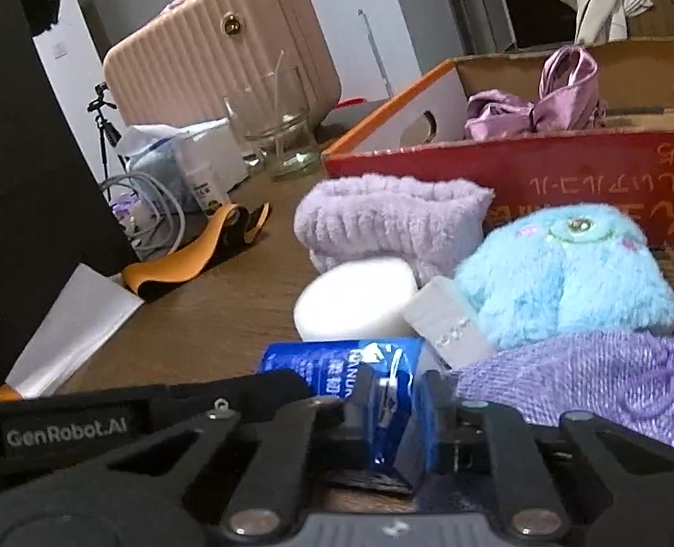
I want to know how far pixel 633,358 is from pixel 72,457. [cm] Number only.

15.4

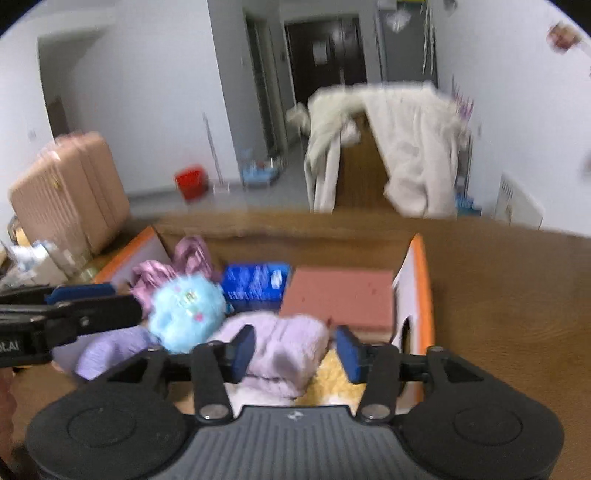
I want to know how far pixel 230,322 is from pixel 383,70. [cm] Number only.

276.8

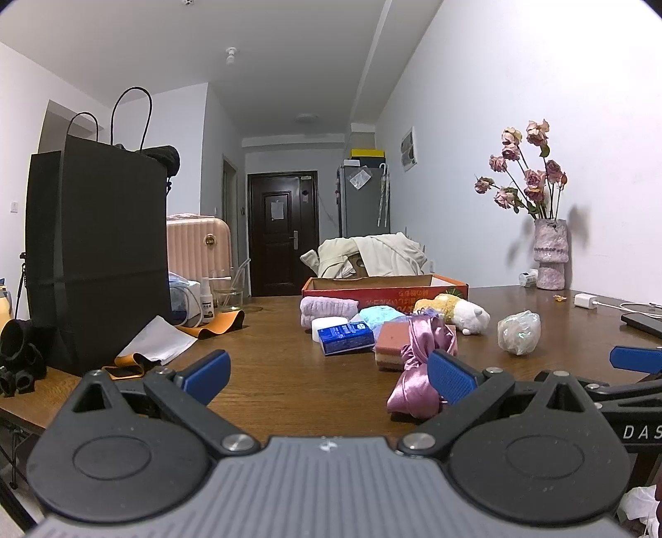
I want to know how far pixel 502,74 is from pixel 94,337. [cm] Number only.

166.5

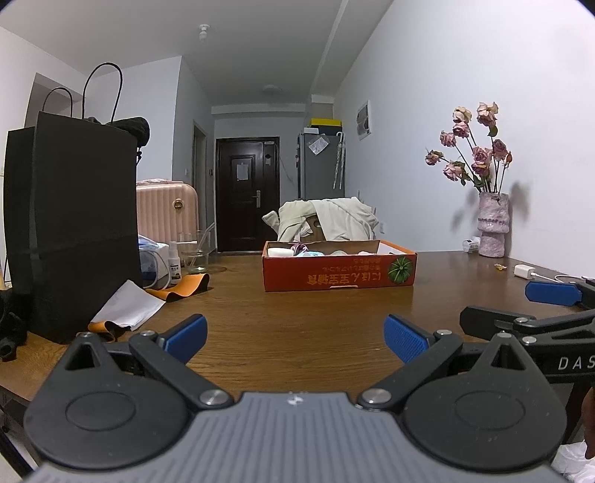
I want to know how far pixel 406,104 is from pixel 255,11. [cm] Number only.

163.0

